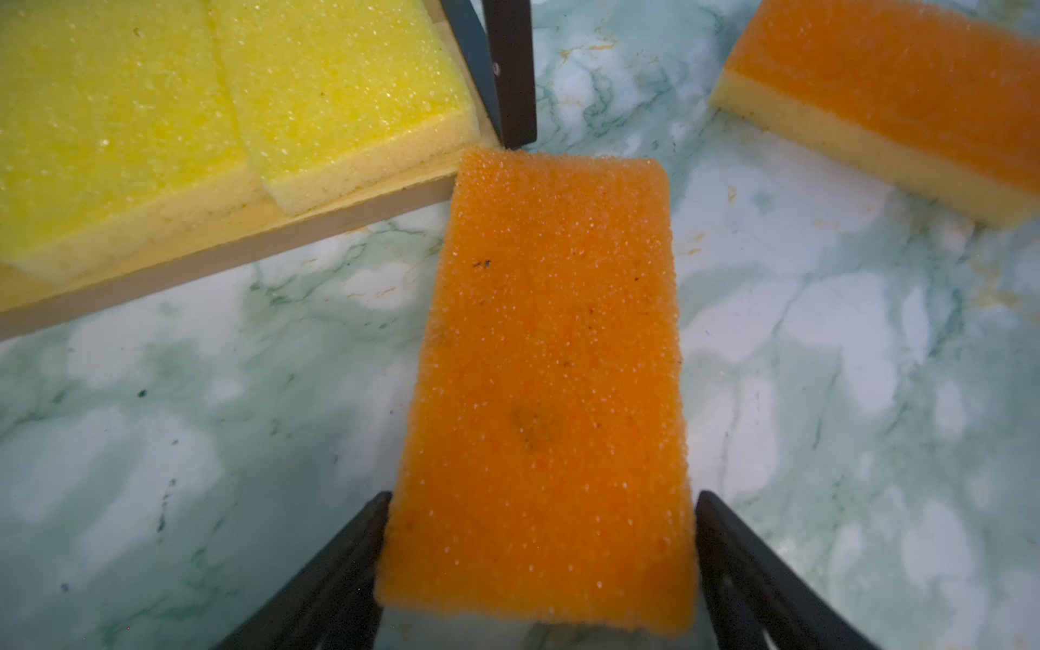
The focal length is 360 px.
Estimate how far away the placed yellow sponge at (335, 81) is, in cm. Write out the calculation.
Physical size ~ 6.5 cm
Endpoints: (237, 111), (444, 50)
Size in pixels = sqrt((444 - 237)**2 + (111 - 50)**2) = 216 px
Distance from the camera = focal length * physical size / size in pixels = 360 * 6.5 / 216 = 10.8 cm
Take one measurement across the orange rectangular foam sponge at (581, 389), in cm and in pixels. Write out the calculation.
Physical size ~ 6.1 cm
Endpoints: (418, 374), (680, 399)
Size in pixels = sqrt((680 - 418)**2 + (399 - 374)**2) = 263 px
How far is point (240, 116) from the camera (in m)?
0.110
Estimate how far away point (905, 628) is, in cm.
9.0
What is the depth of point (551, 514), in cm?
7.4
